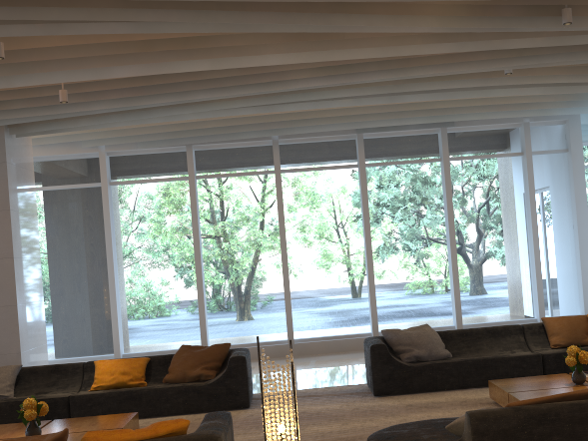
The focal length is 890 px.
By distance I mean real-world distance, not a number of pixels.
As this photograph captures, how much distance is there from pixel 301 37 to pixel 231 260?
6.46 meters

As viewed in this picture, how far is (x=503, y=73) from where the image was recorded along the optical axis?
10.7 metres

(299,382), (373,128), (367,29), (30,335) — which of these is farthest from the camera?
(373,128)

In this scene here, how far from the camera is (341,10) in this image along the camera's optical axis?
7.38 meters

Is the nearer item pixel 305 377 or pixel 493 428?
pixel 493 428

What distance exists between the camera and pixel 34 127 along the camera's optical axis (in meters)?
11.9

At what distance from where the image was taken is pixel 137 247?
14495mm

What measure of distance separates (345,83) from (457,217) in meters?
5.14

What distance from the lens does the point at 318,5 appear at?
7330 mm

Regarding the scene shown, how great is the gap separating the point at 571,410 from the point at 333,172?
379 inches

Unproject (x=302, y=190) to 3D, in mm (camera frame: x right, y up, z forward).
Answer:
(153, 498, 14538)

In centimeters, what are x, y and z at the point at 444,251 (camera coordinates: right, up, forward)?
(249, -52, 1451)

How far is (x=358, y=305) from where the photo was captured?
47.5 feet

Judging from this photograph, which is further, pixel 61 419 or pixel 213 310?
pixel 213 310

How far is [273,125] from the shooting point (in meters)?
13.7

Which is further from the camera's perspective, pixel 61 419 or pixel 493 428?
pixel 61 419

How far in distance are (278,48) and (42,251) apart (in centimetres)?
729

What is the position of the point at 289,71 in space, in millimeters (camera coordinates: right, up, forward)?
(-51, 1671, 9986)

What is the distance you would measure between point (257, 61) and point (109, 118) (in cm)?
342

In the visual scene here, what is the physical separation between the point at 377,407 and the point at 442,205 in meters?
6.29

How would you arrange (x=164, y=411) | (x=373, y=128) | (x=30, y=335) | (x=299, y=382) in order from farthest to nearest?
(x=373, y=128)
(x=30, y=335)
(x=299, y=382)
(x=164, y=411)

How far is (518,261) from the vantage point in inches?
571

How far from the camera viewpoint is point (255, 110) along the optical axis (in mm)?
11667
